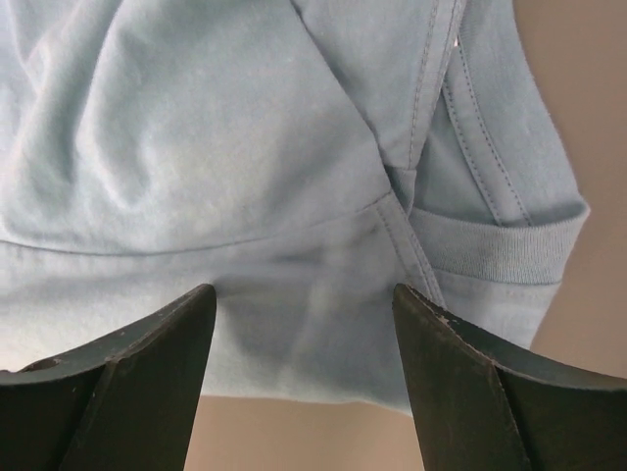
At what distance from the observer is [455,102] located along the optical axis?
0.127m

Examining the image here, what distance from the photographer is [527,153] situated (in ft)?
0.417

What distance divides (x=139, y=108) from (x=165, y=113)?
0.010m

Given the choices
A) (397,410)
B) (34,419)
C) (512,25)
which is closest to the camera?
(34,419)

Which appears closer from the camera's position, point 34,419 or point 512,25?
point 34,419

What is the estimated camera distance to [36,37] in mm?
145

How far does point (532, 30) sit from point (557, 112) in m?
0.028

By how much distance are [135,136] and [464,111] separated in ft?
0.380

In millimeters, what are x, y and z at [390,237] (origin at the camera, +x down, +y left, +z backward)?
(0, -27, -134)

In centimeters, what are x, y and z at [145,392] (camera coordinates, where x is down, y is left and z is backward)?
(3.4, 3.7, -8.4)

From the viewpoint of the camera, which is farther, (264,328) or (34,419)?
(264,328)

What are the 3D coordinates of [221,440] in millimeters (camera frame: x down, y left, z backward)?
(100, 46, -190)

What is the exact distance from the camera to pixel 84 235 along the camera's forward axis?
152 mm

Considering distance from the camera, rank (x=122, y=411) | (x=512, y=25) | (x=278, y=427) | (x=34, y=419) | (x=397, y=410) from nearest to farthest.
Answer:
(x=34, y=419)
(x=122, y=411)
(x=512, y=25)
(x=397, y=410)
(x=278, y=427)

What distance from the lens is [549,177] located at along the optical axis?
0.127m

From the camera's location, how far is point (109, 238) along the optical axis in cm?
15.0

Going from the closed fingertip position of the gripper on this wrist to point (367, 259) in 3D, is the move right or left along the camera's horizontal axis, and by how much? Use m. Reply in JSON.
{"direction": "right", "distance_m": 0.023}

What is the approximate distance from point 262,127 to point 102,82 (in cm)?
5.9

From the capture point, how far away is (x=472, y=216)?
0.424 ft

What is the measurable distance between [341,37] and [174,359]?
0.366 ft

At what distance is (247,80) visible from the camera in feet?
0.427

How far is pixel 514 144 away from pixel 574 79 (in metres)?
0.029

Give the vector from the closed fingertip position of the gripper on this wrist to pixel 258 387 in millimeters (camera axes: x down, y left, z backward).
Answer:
(41, 19, -9)

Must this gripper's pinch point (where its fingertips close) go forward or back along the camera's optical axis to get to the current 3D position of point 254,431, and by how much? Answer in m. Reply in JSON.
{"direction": "forward", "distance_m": 0.035}

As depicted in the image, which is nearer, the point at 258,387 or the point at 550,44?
the point at 550,44

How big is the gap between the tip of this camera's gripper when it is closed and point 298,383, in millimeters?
38

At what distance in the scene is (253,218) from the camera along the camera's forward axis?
139mm
